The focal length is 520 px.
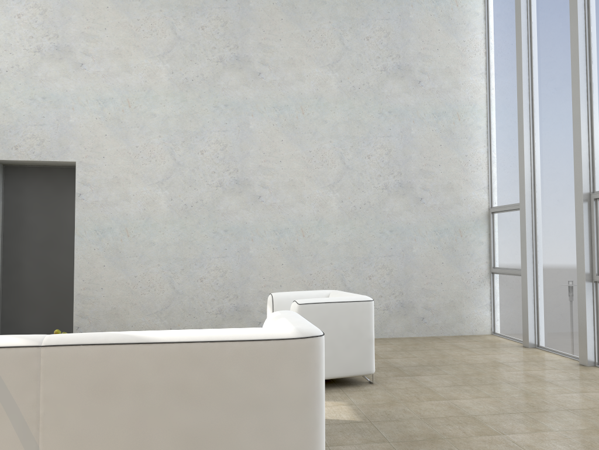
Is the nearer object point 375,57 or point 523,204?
point 523,204

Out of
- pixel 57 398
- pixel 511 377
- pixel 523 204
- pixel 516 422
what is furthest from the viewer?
pixel 523 204

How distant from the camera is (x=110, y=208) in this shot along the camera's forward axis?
5.94 meters

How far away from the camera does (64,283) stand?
6.15 metres

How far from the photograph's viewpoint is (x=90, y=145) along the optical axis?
594 cm

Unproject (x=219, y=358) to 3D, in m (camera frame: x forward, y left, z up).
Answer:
(2.41, 0.37, -0.62)

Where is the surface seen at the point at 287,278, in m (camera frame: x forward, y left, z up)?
(6.24, 0.14, -0.64)

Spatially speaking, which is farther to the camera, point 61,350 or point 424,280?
point 424,280

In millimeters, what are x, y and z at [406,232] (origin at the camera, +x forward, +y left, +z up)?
(6508, -1339, -99)

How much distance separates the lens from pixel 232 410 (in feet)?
7.91

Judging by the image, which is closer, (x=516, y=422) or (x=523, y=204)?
(x=516, y=422)

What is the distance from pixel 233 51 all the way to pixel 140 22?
1.12m

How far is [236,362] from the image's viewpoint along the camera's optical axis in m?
2.42

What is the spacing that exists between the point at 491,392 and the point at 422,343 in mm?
2055

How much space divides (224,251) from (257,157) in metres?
1.20

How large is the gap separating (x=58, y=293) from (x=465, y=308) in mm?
4989

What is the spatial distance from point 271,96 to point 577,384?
4393 mm

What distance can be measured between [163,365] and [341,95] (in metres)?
4.80

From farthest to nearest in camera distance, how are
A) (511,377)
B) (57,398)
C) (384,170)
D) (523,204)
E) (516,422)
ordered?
(384,170), (523,204), (511,377), (516,422), (57,398)

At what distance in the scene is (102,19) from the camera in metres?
6.02

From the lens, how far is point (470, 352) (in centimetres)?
549

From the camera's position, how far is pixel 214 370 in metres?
2.41

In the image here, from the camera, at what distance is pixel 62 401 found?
7.53ft
